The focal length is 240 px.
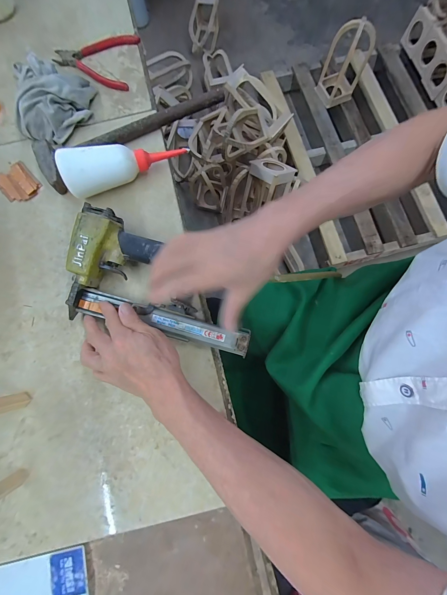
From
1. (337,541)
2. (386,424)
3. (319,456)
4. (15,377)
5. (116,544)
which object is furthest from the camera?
(319,456)

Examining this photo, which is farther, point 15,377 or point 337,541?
point 15,377

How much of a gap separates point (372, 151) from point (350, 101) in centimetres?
120.2

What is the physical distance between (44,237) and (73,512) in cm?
37.7

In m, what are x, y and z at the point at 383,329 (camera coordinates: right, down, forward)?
(0.172, 0.035, 0.265)

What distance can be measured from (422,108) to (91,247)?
63.04 inches

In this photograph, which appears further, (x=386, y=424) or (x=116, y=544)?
(x=116, y=544)

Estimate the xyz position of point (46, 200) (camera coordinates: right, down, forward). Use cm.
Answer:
(-28.0, -15.3, 38.4)

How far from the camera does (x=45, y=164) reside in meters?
0.370

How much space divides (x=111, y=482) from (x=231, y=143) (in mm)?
921

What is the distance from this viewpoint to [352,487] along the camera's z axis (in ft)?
1.215

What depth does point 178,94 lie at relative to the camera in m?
1.178

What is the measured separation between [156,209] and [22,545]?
18.35 inches

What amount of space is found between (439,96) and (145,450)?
1.729 meters

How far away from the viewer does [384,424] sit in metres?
0.269

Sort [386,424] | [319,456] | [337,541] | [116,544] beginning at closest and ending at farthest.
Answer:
[337,541]
[386,424]
[116,544]
[319,456]

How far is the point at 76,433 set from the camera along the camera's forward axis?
314mm

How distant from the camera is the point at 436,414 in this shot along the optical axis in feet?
0.676

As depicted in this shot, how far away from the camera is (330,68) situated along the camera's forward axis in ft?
3.931

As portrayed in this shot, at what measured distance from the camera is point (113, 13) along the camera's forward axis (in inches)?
18.44

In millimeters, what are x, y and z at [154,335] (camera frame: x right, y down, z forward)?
(-80, 45, 281)

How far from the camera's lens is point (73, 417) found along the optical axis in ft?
1.042
